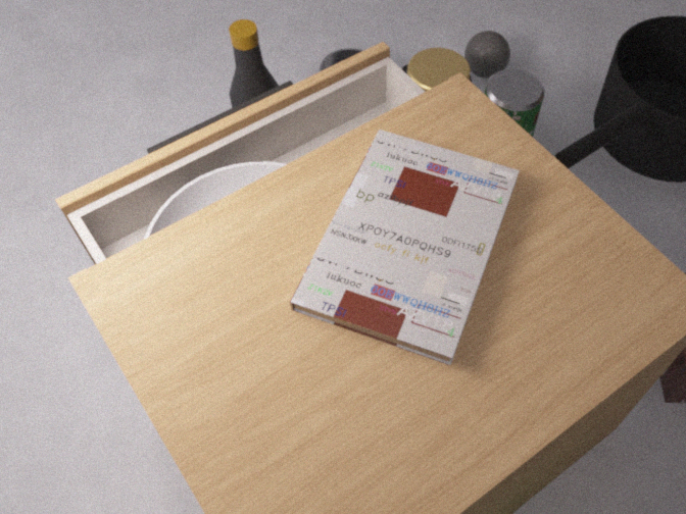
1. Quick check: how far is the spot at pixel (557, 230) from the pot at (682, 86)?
~59.9 centimeters.
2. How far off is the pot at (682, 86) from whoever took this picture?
~102.6 centimeters.
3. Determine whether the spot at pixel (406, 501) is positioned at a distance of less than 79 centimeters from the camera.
Yes.
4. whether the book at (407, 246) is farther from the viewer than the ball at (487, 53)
No.
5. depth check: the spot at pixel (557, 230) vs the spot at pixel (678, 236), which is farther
The spot at pixel (678, 236).
